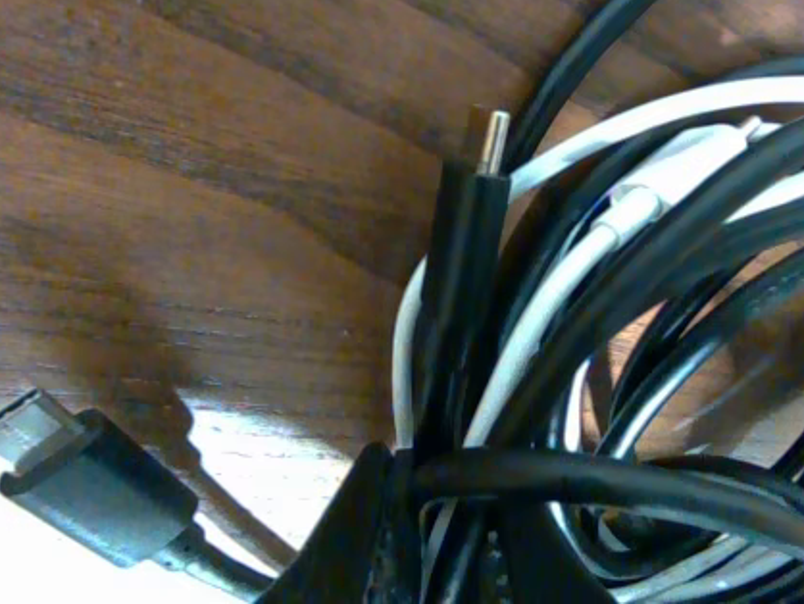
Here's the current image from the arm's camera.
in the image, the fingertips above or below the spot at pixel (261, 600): Above.
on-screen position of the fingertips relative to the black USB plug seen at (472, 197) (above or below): Below.
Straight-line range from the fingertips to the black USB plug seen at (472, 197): 4.6 centimetres.
